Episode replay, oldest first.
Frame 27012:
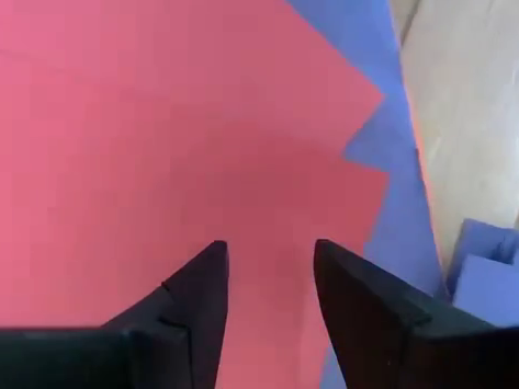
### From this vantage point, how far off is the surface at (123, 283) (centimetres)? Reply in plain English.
12.2 cm from the camera.

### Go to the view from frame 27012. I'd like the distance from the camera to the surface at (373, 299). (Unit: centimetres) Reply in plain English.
Somewhere near 7.0 cm.

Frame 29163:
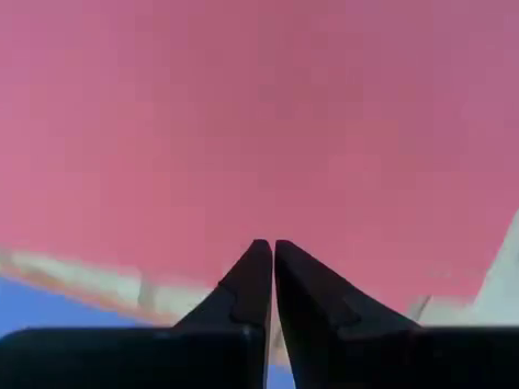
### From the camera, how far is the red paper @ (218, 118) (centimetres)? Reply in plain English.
Depth: 15.1 cm.

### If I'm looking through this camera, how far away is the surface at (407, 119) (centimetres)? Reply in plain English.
It's about 15.4 cm away.

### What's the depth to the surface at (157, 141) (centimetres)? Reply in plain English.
Depth: 15.4 cm.

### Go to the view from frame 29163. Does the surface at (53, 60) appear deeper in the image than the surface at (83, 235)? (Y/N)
N.

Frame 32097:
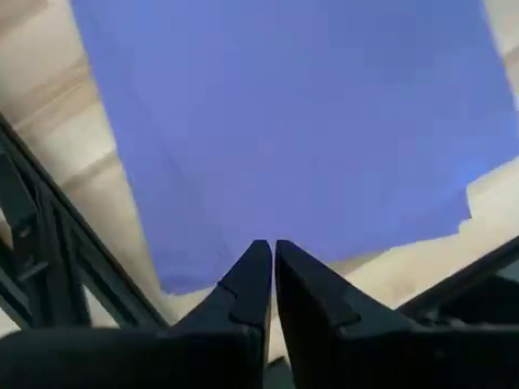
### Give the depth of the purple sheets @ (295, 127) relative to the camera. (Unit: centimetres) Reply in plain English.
Its depth is about 25.4 cm.

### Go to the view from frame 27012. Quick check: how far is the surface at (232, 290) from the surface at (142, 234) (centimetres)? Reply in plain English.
Somewhere around 3.7 cm.

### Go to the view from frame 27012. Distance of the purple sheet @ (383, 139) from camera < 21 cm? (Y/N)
Y.

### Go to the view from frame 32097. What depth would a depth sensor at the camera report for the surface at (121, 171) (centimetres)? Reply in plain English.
Somewhere near 24.4 cm.

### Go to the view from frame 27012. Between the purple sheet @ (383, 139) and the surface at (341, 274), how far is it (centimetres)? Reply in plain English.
Looks like 7.0 cm.

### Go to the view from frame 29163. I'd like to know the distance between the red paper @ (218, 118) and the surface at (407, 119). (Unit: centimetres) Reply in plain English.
Around 8.1 cm.

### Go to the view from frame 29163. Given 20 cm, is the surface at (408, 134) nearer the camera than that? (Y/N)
Y.

